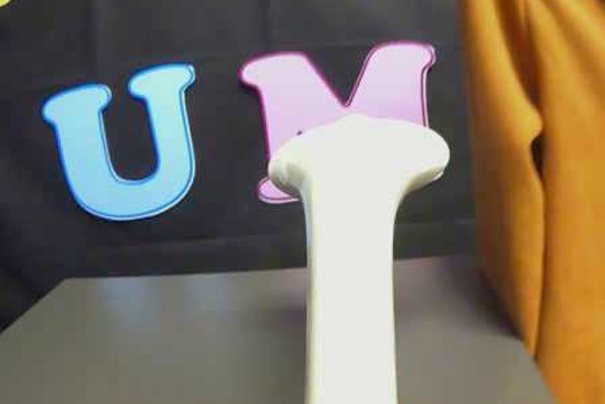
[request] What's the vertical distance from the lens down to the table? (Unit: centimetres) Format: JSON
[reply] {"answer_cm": 24}
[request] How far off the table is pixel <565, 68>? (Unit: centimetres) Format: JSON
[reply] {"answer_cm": 24}
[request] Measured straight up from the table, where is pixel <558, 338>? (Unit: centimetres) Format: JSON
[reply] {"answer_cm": 0}
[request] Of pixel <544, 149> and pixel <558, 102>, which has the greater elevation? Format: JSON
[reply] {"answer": "pixel <558, 102>"}
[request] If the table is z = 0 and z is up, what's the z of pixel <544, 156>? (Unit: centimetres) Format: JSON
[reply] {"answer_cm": 17}
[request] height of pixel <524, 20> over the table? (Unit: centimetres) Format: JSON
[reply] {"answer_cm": 29}
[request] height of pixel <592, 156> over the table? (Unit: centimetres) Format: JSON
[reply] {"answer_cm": 17}
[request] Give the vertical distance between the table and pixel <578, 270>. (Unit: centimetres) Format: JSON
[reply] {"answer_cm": 7}
